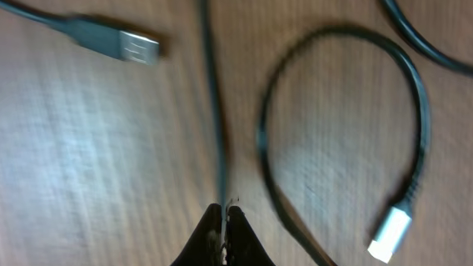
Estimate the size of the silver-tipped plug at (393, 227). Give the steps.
Real size ≈ 3.3 cm
Edges: (376, 257), (407, 204)
Size in the image = √((407 - 376)² + (257 - 204)²) = 61 px
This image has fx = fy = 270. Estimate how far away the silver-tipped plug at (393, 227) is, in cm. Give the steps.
Depth = focal length · real size / size in the image = 270 · 3.3 / 61 = 14.6 cm
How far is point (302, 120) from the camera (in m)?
0.129
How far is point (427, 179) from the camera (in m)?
0.134
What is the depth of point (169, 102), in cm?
12.9
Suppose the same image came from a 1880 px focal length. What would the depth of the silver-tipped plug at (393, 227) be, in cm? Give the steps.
Depth = focal length · real size / size in the image = 1880 · 3.3 / 61 = 101.7 cm
